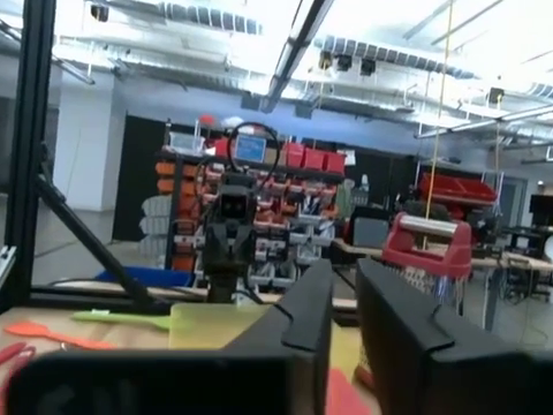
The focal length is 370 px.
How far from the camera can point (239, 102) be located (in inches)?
207.34

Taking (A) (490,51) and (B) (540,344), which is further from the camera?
(A) (490,51)

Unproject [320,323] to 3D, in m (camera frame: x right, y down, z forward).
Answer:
(0.008, 0.021, 0.066)

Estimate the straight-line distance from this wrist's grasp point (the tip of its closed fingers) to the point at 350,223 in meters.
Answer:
2.299

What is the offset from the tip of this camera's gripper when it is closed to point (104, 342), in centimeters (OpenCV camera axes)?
(-28.8, 19.4, 49.6)

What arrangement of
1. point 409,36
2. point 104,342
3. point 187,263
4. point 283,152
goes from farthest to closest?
point 409,36 > point 187,263 > point 283,152 > point 104,342

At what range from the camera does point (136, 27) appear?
4.650m

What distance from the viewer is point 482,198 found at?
4.199 m

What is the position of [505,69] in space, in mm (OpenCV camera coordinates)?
(2860, -1722, 4415)

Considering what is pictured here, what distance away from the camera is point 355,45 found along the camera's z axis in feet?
14.200

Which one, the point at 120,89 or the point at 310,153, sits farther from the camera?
the point at 120,89

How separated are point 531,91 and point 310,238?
434.8 cm

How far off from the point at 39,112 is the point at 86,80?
188.65 inches

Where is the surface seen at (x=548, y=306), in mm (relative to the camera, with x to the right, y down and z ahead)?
(3122, 1131, 3994)

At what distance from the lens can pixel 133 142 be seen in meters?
4.108

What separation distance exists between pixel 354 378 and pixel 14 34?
5493 millimetres

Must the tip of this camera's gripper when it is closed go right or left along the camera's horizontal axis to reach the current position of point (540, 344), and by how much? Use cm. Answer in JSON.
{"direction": "right", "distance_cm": 215.6}

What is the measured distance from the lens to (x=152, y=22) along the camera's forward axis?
448.3 cm

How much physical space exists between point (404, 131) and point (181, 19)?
3223mm

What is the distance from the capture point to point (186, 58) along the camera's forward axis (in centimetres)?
505.0

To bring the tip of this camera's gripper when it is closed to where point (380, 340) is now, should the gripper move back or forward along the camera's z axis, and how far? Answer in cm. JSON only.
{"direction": "back", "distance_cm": 2.2}

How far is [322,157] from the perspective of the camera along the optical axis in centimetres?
244.9

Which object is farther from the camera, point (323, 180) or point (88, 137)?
point (88, 137)

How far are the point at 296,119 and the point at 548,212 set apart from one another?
350.2cm

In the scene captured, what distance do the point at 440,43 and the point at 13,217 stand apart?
4571mm

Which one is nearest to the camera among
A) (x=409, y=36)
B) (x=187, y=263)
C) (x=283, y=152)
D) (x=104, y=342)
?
(x=104, y=342)

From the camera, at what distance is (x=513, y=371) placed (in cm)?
3.8
